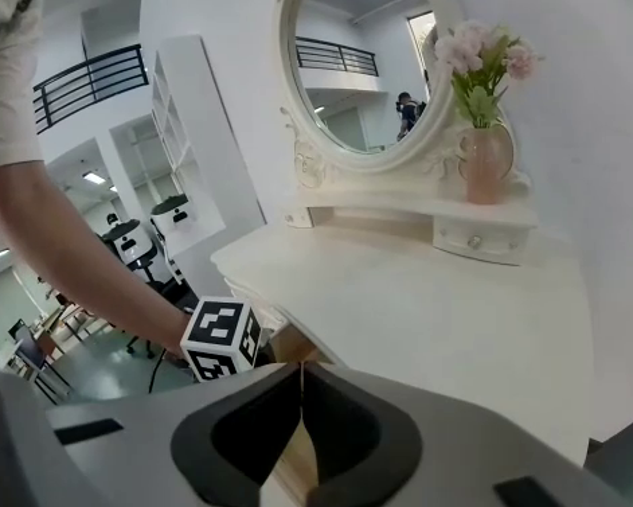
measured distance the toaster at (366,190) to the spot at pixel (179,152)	not in this picture
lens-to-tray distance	tray not found
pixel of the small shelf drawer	(471,236)
